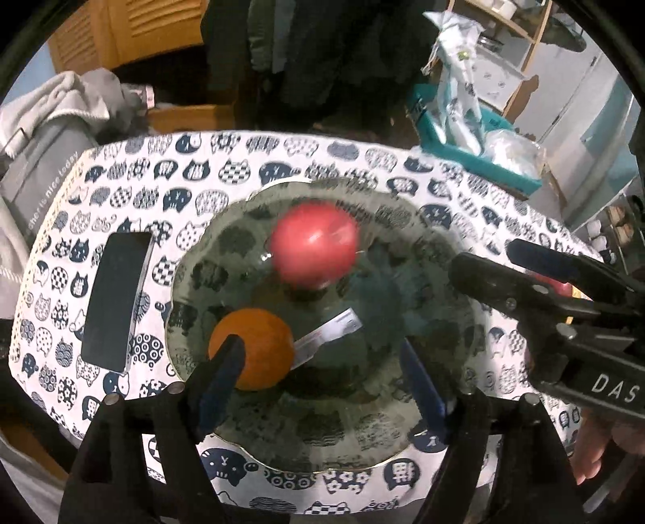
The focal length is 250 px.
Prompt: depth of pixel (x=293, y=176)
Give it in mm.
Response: Somewhere near 277 mm.

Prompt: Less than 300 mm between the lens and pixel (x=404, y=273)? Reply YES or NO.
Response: YES

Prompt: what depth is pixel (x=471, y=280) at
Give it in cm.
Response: About 9.6 cm from the camera.

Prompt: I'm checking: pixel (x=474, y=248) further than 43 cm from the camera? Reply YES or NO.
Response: NO

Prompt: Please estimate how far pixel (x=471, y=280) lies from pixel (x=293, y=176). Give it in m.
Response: They're about 0.237 m apart.

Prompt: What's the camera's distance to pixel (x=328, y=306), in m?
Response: Approximately 0.227 m.

